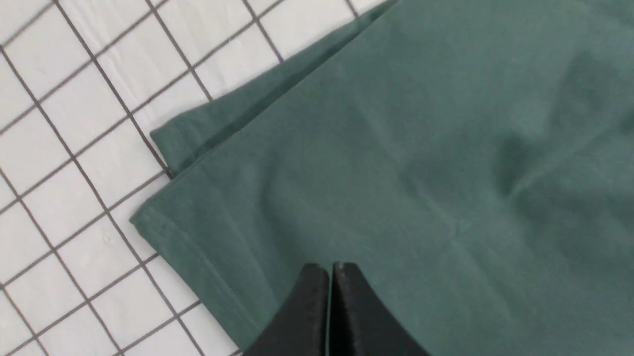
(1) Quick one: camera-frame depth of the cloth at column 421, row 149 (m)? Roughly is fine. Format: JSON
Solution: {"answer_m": 0.25}
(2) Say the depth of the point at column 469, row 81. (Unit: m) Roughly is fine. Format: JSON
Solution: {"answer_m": 0.24}
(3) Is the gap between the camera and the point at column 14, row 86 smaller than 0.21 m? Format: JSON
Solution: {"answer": false}
